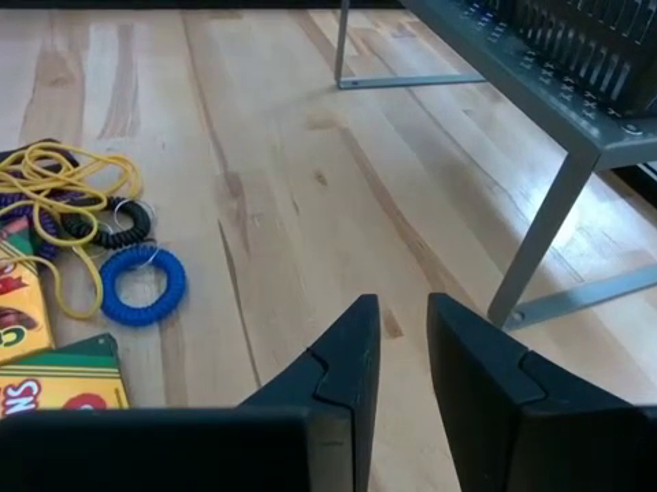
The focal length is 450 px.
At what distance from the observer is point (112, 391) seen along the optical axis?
0.214 meters

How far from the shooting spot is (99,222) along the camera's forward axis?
0.296 metres

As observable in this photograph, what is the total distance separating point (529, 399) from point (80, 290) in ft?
0.893

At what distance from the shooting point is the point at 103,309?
0.257 meters

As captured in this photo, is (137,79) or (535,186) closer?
(535,186)

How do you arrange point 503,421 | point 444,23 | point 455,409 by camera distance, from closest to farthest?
point 503,421
point 455,409
point 444,23

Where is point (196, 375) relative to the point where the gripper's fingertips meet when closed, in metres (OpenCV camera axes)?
(-0.089, 0.049, 0.131)

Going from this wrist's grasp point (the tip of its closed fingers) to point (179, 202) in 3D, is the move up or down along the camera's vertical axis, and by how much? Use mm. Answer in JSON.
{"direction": "up", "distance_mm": 49}

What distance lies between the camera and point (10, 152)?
32.5 cm

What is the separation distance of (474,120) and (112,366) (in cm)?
38.1

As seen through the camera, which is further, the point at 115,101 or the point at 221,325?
the point at 115,101

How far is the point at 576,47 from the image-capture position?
7.49 inches

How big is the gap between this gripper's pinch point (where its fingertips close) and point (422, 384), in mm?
150

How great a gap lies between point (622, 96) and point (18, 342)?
0.963 feet

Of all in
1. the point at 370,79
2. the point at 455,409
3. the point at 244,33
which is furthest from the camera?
the point at 244,33

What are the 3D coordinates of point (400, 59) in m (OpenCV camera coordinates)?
(0.087, -0.224, 0.528)

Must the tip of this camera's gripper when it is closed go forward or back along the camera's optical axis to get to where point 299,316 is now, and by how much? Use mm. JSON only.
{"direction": "forward", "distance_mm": 161}

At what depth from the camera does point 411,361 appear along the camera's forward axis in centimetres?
25.1

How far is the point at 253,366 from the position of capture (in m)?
0.244

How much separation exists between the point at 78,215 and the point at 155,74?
22.5cm

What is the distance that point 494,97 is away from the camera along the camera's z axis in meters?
0.481

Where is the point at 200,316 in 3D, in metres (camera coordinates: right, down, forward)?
(-0.073, 0.040, 0.264)

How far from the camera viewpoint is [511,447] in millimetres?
61

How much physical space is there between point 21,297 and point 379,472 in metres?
0.199

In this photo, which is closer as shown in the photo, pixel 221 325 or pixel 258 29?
pixel 221 325

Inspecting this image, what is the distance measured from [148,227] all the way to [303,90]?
0.230 meters

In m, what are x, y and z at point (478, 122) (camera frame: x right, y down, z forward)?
(0.152, -0.126, 0.441)
